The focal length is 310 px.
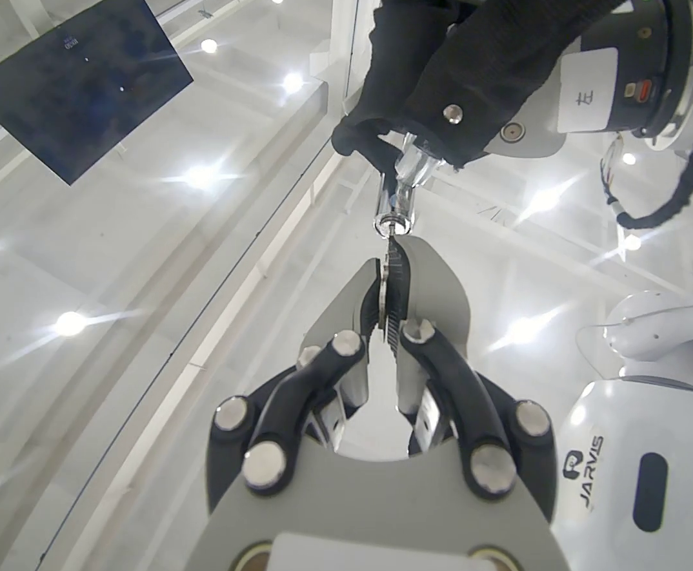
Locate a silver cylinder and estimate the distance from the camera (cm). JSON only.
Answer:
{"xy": [400, 189], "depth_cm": 13.9}

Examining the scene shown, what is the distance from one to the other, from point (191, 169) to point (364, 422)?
3563 millimetres

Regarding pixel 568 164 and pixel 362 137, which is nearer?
pixel 362 137

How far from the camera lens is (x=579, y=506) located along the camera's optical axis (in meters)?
0.299

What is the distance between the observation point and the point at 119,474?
121.33 inches

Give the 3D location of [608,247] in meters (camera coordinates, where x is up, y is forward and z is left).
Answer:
(0.450, 3.490, -3.276)

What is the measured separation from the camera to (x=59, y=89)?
219.6 centimetres

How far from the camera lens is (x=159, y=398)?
130.60 inches

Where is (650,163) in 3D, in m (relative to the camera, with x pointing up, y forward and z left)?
(1.618, 3.549, -4.091)

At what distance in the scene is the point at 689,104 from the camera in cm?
8.9

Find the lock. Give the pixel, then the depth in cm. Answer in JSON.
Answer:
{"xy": [395, 224], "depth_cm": 13.6}

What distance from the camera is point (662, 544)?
23.2 cm

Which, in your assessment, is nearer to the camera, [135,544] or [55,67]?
[55,67]

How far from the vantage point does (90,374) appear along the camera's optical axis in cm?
329.5

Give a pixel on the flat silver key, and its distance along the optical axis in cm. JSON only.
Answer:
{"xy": [384, 293], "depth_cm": 11.8}

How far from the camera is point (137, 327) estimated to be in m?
3.465

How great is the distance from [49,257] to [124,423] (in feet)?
6.185

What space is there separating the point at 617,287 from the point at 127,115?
5506 mm

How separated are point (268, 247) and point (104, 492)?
2862mm

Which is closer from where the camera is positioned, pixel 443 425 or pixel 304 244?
pixel 443 425
